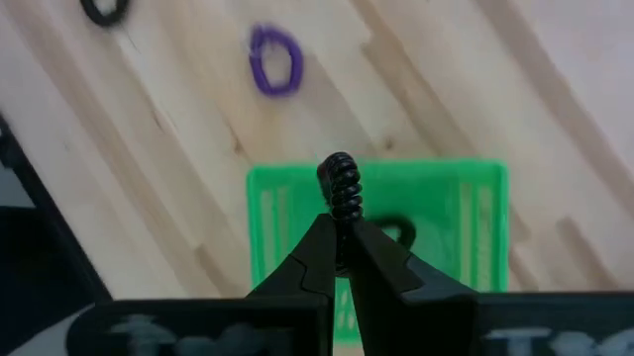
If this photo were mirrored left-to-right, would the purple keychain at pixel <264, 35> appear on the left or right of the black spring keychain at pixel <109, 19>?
left
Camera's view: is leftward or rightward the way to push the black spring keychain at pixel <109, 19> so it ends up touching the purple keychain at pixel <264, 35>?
rightward
